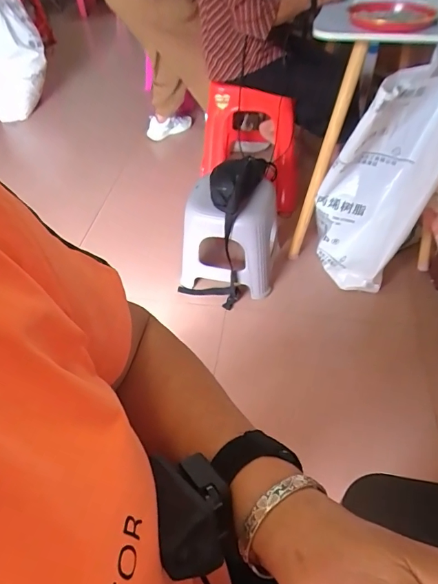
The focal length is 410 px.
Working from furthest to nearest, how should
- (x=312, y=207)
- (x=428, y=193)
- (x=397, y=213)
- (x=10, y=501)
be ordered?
(x=312, y=207) → (x=397, y=213) → (x=428, y=193) → (x=10, y=501)

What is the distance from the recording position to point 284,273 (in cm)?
146.0

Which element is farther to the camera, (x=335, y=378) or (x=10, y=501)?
(x=335, y=378)

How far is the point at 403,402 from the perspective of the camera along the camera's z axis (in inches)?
47.87

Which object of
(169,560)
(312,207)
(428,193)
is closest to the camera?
(169,560)

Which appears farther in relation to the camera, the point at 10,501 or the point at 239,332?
the point at 239,332

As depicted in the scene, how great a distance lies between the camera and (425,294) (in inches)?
53.84

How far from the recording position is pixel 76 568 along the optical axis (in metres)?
0.152

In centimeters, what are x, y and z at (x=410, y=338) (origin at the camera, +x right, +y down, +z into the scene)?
(59.4, 14.4, 127.6)

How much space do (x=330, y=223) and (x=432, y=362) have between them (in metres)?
0.540

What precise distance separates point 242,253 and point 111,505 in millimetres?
1123

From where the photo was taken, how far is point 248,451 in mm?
232

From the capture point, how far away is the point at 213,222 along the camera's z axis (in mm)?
1215

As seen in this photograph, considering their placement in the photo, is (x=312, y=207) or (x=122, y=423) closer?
(x=122, y=423)

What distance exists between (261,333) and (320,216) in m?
0.452

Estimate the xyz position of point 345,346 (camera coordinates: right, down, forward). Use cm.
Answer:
(40.1, 17.1, 130.2)

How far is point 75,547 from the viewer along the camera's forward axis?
0.506 ft

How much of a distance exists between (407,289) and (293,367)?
467mm

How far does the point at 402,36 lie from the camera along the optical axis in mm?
1020

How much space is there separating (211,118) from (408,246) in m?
0.845

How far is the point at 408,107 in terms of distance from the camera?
1.051 m

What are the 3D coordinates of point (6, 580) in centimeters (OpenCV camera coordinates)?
(-7.1, 9.7, 13.8)
